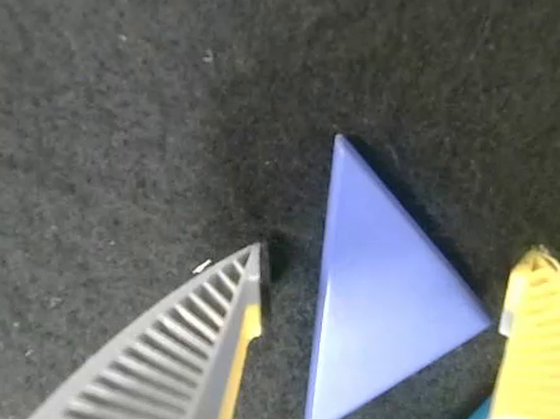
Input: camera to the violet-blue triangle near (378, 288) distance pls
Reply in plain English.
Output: In camera coordinates, the violet-blue triangle near (378, 288) has a depth of 11.6cm.
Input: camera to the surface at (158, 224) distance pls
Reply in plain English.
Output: In camera coordinates, the surface at (158, 224) has a depth of 12.2cm.
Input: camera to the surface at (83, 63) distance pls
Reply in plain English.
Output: In camera coordinates, the surface at (83, 63) has a depth of 11.1cm.
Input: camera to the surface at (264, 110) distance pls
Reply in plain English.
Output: In camera coordinates, the surface at (264, 110) has a depth of 11.0cm.
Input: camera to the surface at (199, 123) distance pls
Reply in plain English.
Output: In camera coordinates, the surface at (199, 123) has a depth of 11.3cm.
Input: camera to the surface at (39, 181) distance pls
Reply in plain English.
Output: In camera coordinates, the surface at (39, 181) has a depth of 12.1cm.
